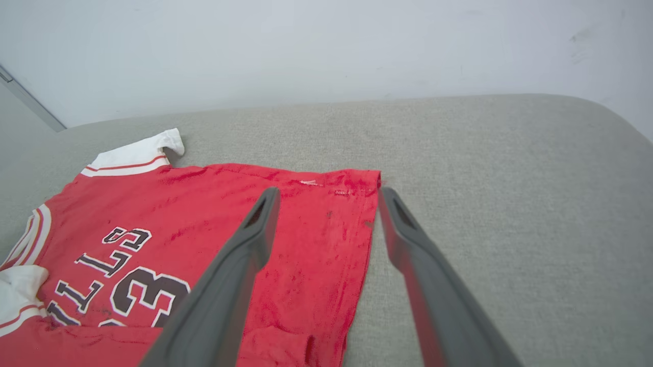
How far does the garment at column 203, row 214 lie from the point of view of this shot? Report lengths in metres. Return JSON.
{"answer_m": 0.271}
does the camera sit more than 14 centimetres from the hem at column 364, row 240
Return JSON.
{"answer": true}
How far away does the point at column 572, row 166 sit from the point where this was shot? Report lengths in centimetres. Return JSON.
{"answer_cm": 25.0}
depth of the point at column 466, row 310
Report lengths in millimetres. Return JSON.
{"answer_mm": 58}
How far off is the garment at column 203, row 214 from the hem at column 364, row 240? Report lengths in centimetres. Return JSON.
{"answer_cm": 17.6}
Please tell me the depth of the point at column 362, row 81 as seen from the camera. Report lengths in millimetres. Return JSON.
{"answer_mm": 549}
